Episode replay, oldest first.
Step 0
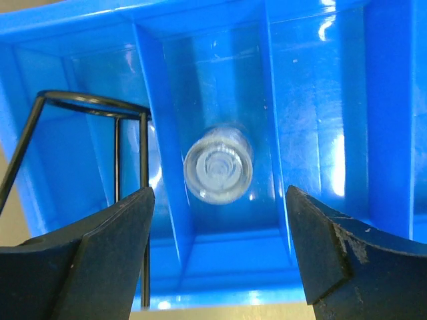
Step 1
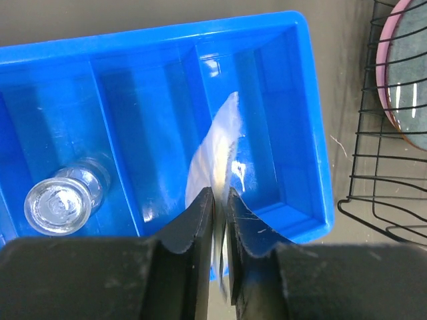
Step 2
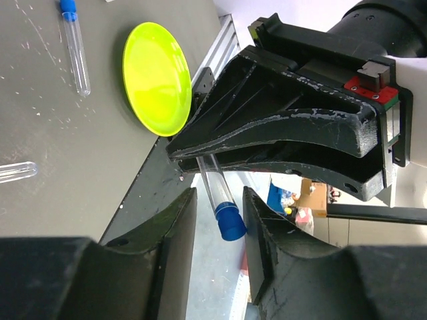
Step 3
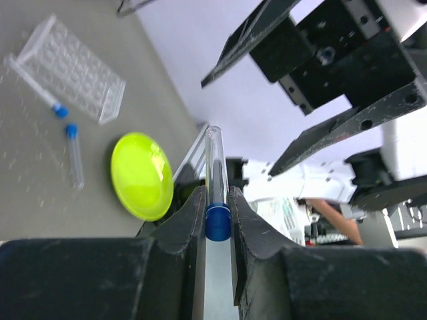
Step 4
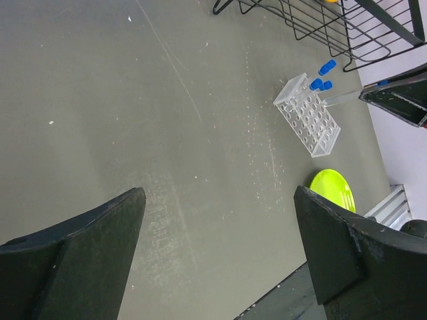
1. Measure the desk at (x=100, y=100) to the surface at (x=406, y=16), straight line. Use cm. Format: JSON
{"result_cm": 69.2}
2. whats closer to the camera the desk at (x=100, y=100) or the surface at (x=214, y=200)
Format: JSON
{"result": "desk at (x=100, y=100)"}
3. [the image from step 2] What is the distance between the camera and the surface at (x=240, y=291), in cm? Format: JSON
{"result_cm": 69.2}
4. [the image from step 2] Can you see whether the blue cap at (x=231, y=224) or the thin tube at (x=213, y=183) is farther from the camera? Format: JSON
{"result": "thin tube"}
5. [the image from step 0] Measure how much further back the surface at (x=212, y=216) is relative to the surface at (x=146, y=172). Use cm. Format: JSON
{"result_cm": 7.2}
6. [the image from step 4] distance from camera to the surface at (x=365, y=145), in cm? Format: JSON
{"result_cm": 62.2}
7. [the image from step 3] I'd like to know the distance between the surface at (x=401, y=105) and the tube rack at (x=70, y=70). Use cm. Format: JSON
{"result_cm": 38.9}
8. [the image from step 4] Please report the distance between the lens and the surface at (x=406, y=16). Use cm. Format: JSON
{"result_cm": 59.0}
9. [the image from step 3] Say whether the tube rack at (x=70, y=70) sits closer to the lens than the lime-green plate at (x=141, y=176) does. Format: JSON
{"result": true}
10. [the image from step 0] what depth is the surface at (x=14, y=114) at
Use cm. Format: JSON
{"result_cm": 16.3}
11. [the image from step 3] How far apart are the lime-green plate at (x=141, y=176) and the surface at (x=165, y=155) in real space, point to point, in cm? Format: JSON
{"result_cm": 7.3}
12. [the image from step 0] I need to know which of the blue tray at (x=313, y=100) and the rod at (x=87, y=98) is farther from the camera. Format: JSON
{"result": "blue tray"}
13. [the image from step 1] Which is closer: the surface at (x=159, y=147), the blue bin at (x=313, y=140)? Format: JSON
{"result": "blue bin at (x=313, y=140)"}
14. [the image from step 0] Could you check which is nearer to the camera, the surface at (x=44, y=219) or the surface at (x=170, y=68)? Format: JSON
{"result": "surface at (x=44, y=219)"}
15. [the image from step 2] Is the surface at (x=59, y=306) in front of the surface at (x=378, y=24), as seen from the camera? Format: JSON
{"result": true}
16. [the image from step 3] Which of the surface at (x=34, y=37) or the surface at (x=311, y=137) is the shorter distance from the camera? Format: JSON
{"result": "surface at (x=311, y=137)"}
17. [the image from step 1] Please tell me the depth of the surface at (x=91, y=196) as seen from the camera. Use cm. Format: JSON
{"result_cm": 17.9}
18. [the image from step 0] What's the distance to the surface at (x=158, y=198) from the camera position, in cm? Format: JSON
{"result_cm": 24.6}
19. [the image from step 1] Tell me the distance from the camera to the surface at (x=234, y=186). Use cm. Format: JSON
{"result_cm": 29.5}
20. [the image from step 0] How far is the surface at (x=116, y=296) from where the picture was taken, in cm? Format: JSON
{"result_cm": 9.8}
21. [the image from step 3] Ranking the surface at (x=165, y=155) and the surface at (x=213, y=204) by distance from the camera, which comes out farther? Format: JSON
{"result": "surface at (x=165, y=155)"}
